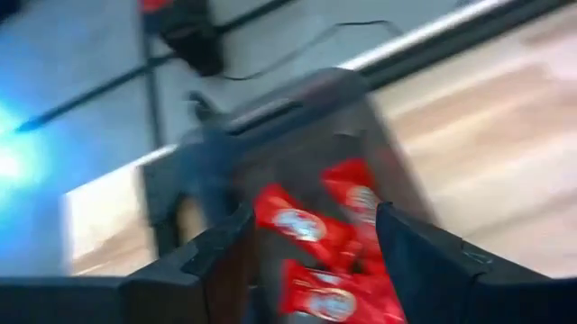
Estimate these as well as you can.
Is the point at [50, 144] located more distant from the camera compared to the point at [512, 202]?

yes

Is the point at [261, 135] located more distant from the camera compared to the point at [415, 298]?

yes

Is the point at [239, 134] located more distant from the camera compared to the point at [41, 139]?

no

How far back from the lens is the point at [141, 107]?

149.6 cm

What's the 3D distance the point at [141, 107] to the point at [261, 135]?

148.8 cm

